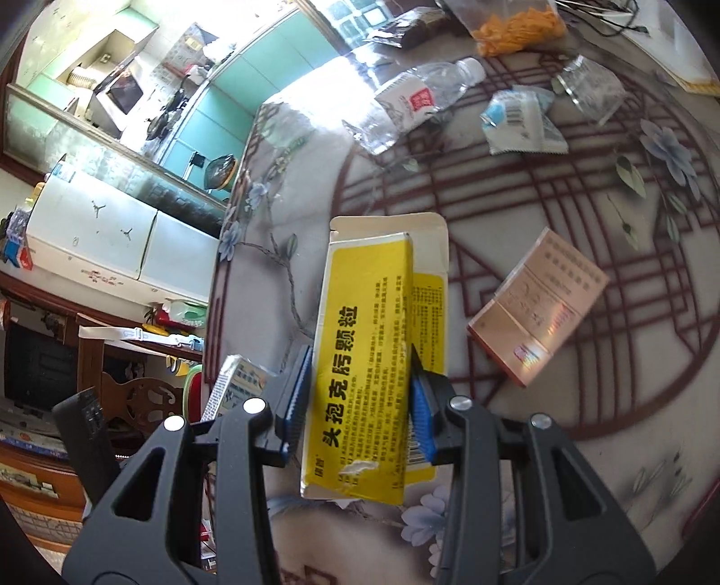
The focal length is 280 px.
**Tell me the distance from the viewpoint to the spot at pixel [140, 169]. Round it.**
roughly 119 cm

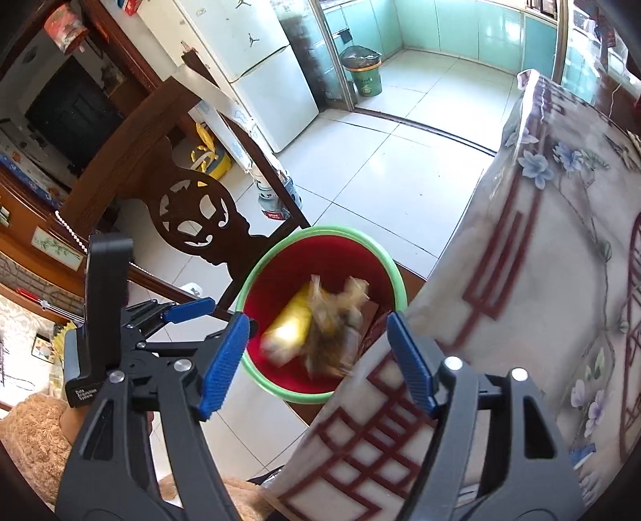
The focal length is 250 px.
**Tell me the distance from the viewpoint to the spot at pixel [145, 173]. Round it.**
roughly 35 cm

